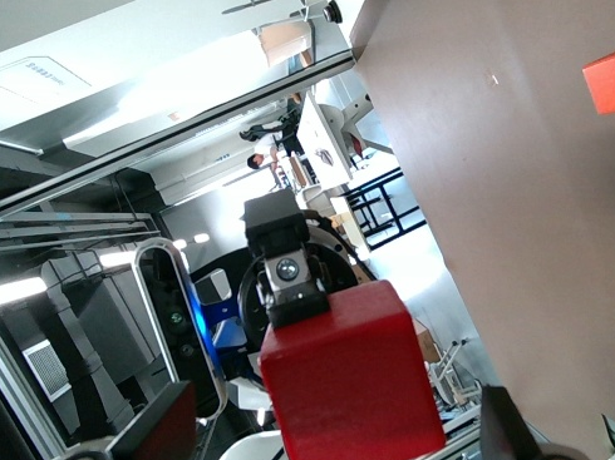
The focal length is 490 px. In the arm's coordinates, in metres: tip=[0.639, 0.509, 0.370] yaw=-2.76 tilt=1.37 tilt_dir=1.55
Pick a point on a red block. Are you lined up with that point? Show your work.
Red block: pixel (353, 385)
Where the gripper would land if lowered straight down: (396, 367)
Offset right in the picture ~ -0.002 m
Offset up in the picture ~ -0.007 m
Picture right, in the arm's axes = (cos(yaw), sin(yaw)) = (cos(-2.76), sin(-2.76)) = (-0.928, -0.372)
Picture up, in the arm's axes = (-sin(yaw), cos(yaw)) = (0.372, -0.928)
Move = offset right * picture right + offset up * picture up = -0.002 * (-0.928, -0.372) + (-0.007) * (0.372, -0.928) = (-0.001, 0.007) m
New position = tip + move = (0.639, 0.509) + (-0.001, 0.007) = (0.638, 0.516) m
Length of the move = sqrt((-0.001)**2 + 0.007**2) = 0.007 m
Lined up (within 0.02 m)? 0.007 < 0.02, so yes
